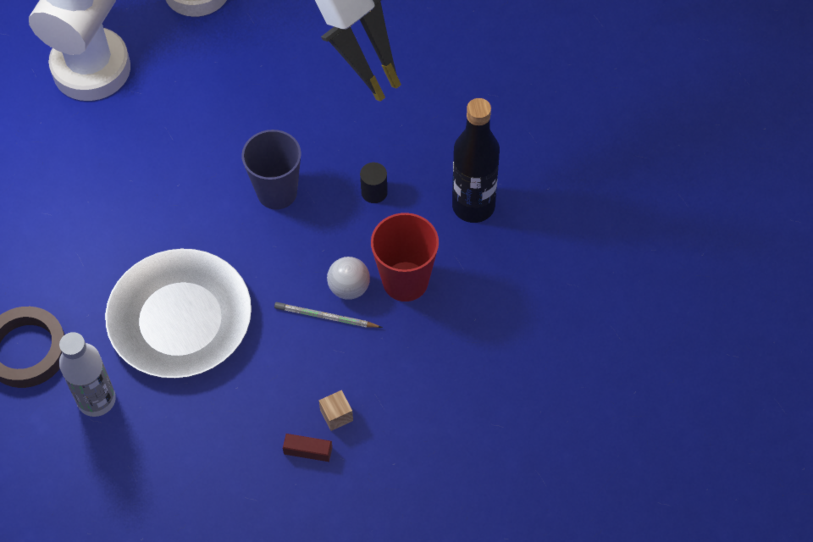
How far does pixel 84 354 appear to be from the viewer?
1.896 meters

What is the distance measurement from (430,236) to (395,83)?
0.203 metres

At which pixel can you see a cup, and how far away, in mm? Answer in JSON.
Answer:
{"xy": [405, 251], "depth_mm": 2095}

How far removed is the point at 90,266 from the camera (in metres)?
2.119

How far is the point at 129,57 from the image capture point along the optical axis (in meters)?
2.289

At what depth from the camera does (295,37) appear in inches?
90.69

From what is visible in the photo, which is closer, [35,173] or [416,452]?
[416,452]

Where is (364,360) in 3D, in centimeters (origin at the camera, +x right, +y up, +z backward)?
(-5.5, -11.7, -204.7)

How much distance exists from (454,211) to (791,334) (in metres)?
0.480

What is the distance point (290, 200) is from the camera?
2150 millimetres

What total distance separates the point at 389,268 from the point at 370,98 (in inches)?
14.04

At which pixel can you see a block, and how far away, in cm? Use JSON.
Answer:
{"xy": [336, 410], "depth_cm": 197.8}

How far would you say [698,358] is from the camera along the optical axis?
204.4 centimetres

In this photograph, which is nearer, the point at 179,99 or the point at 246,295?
the point at 246,295

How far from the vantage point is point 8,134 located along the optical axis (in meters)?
2.225

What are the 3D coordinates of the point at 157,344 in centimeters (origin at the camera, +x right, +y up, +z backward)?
(-32.7, -9.6, -205.7)

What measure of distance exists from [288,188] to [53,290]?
34.4 cm

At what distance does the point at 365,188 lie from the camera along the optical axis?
213.7 cm

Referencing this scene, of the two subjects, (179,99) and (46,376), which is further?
(179,99)
